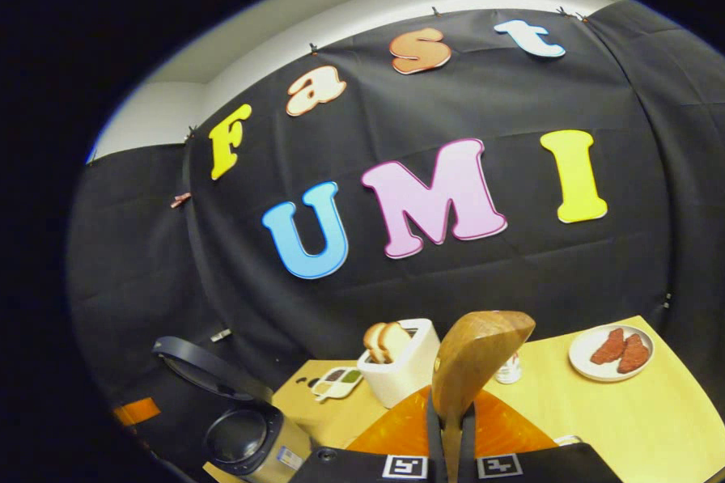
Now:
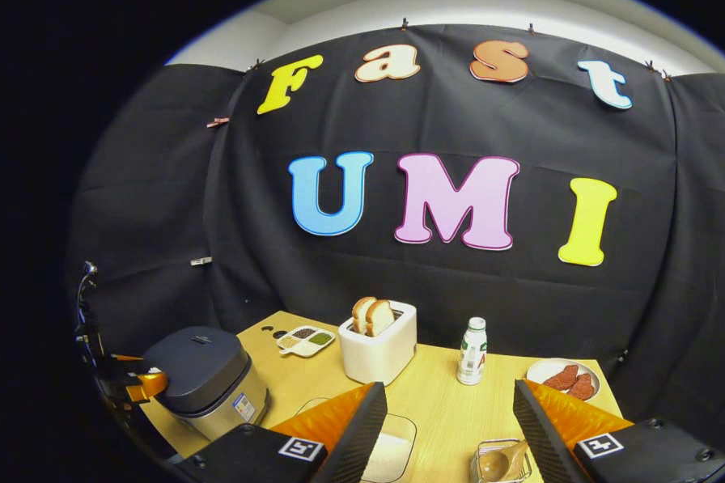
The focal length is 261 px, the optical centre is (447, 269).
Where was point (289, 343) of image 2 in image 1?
[323, 389]
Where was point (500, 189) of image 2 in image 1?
[472, 172]
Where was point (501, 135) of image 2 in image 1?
[451, 119]
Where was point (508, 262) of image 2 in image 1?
[510, 242]
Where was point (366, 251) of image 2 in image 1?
[365, 278]
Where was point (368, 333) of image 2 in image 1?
[387, 360]
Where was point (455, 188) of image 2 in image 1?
[427, 186]
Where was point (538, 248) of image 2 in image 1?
[535, 218]
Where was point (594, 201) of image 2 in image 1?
[573, 152]
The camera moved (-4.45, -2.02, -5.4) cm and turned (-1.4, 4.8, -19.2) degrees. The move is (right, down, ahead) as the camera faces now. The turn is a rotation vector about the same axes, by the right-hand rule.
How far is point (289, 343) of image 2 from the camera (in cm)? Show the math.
Same point in image 1: (323, 389)
Lens distortion: too large to triangulate
Depth by eye ≈ 66.2 cm
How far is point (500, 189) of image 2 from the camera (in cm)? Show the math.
Same point in image 1: (472, 172)
Lens distortion: too large to triangulate
Depth by eye ≈ 71.1 cm
